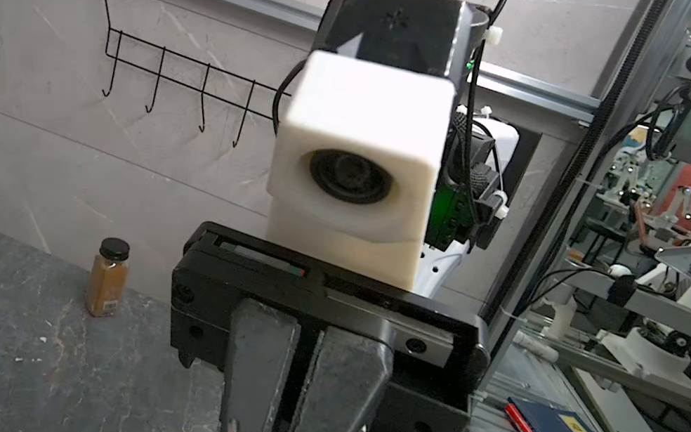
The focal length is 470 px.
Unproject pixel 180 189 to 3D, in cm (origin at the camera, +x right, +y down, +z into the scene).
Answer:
(-28.1, -4.3, 75.9)

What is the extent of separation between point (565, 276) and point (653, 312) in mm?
116

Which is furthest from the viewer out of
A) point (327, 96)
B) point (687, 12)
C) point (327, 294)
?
point (687, 12)

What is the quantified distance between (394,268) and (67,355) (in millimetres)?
562

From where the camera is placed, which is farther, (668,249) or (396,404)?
(668,249)

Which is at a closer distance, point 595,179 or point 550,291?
point 595,179

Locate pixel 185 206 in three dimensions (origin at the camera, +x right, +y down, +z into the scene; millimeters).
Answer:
(-276, -16, 767)

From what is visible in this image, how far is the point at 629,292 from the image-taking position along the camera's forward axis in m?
0.770

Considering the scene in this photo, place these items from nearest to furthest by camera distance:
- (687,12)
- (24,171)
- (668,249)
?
(668,249)
(687,12)
(24,171)

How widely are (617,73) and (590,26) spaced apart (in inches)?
2.69

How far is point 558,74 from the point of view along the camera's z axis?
2.380 ft

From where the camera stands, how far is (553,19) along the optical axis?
2.313ft

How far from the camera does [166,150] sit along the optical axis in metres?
0.739

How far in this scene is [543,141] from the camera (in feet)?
2.436

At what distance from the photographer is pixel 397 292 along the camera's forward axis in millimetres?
166

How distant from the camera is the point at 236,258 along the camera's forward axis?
0.508ft

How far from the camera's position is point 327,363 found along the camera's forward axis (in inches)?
5.33

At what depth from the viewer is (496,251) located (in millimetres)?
788

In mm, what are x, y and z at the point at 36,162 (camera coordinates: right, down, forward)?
(-550, -89, 737)

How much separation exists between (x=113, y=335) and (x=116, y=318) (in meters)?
0.039

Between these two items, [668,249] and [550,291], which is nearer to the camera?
[668,249]

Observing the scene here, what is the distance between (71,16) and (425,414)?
0.772 meters

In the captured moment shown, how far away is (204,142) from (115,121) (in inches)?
6.23
